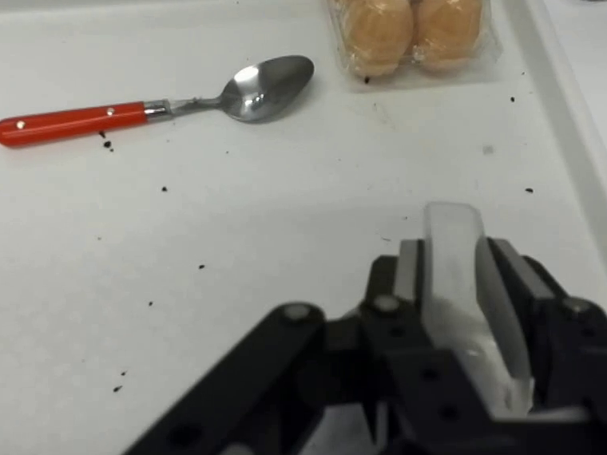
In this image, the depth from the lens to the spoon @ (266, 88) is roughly 369mm.
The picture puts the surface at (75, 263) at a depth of 338mm.
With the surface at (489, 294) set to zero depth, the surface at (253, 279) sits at 190mm.
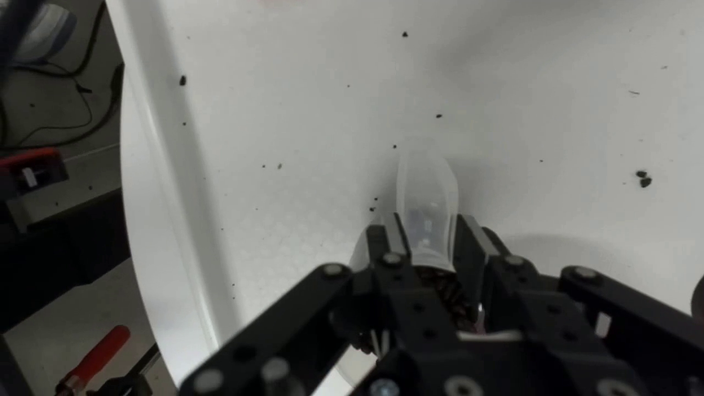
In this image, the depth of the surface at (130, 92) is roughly 285mm.
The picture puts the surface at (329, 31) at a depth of 252mm.
